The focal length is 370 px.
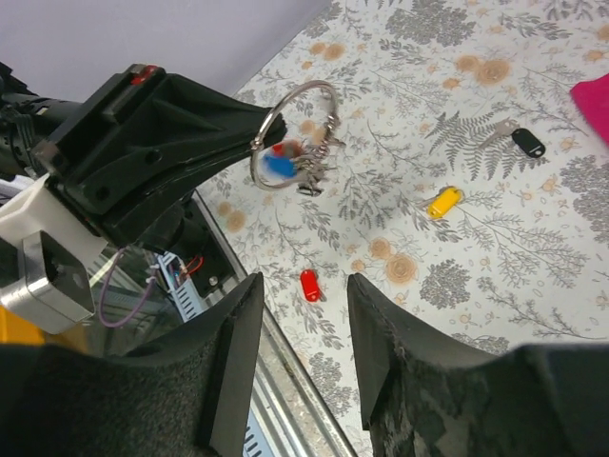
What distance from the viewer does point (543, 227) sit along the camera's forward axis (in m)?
0.429

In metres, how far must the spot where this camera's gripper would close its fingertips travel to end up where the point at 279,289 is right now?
0.408

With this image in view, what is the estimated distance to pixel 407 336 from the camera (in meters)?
0.083

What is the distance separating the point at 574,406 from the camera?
31mm

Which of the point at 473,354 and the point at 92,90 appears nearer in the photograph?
the point at 473,354

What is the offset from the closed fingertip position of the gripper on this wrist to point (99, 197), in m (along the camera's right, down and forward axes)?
(-0.111, -0.037, 0.048)

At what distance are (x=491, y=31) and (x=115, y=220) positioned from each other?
1.930 feet

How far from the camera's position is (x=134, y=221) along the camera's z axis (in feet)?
0.718

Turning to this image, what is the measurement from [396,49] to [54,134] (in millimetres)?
564

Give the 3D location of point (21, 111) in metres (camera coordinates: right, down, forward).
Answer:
(-0.184, -0.078, 0.237)

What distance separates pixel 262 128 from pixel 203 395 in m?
0.184

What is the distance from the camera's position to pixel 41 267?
0.178 meters

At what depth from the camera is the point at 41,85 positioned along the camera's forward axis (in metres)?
0.629

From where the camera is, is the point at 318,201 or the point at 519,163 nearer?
the point at 519,163

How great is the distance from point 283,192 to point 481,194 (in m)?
0.297

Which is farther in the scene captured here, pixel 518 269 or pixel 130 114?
pixel 518 269

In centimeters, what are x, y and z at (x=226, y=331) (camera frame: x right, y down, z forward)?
(-1.9, 2.3, 8.6)

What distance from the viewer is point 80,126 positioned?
20.2 centimetres

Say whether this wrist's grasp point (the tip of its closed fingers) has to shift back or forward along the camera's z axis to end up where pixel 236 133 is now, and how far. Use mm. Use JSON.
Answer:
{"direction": "forward", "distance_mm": 71}

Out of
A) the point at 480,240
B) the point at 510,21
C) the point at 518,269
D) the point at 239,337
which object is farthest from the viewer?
the point at 510,21

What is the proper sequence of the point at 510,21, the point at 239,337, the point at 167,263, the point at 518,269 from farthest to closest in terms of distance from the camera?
the point at 167,263 → the point at 510,21 → the point at 518,269 → the point at 239,337

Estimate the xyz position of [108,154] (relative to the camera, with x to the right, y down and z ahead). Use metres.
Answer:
(-0.109, -0.043, 0.202)

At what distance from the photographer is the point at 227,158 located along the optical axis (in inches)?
9.04

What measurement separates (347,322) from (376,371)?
411mm

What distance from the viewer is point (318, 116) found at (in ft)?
2.084

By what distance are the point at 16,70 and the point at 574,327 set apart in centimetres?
86.0

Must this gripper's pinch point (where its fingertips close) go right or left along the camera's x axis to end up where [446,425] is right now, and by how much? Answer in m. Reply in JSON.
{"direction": "right", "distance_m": 0.021}
